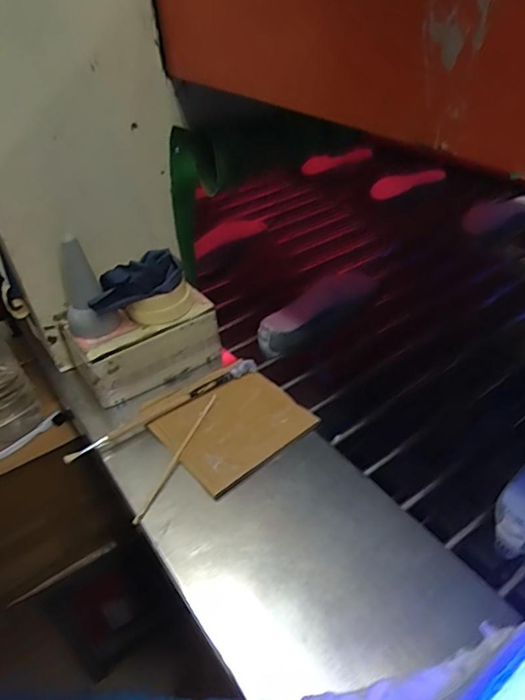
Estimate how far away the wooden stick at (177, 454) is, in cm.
61.6
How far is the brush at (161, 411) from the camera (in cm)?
66.8
